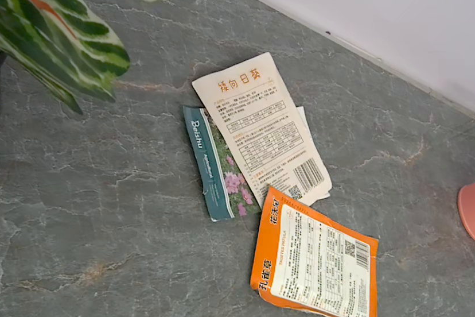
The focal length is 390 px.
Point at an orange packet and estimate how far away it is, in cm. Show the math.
Pixel: (315, 260)
Edge pixels: (307, 311), (335, 223)
Span in the image = sqrt((335 - 307)**2 + (311 - 223)**2) = 92 px
Real span ~ 10.6 cm
Depth = focal length * real span / span in the image = 390 * 10.6 / 92 = 44.9 cm
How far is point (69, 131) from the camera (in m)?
0.332
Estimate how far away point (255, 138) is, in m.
0.428
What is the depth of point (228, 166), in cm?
40.2
